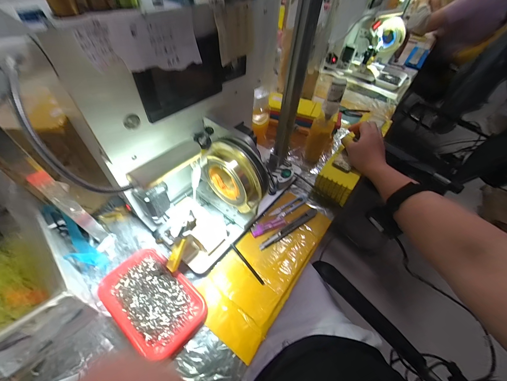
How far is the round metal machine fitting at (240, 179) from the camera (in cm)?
34.8
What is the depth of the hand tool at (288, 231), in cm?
46.2
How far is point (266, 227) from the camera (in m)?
0.455
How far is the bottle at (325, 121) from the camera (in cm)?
56.2
